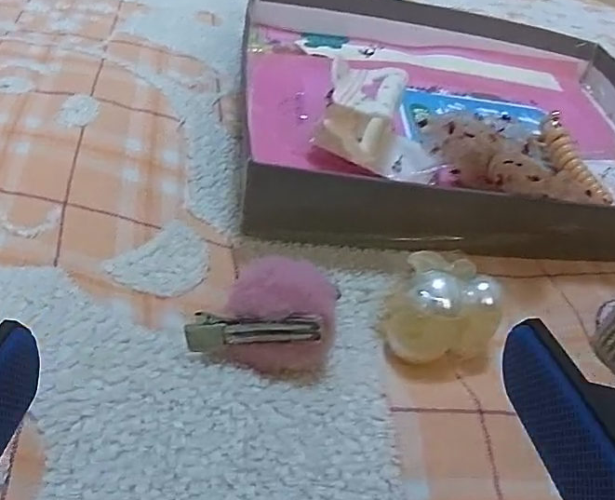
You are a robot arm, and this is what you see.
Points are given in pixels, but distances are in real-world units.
### How long would a straight line from pixel <464, 101> to pixel <65, 156> be?
26.1 centimetres.

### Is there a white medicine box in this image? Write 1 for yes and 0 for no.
0

### Where in the image can you see a shallow brown box?
<474, 230>

### How far is pixel <144, 386> away from the pink pompom clip at <274, 328>?
4.7 centimetres.

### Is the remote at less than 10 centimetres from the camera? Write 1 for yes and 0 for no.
I can't answer that: there isn't a remote in the photo.

### From where this photo was taken, how far away is the pearly yellow clip?
19.9 centimetres.

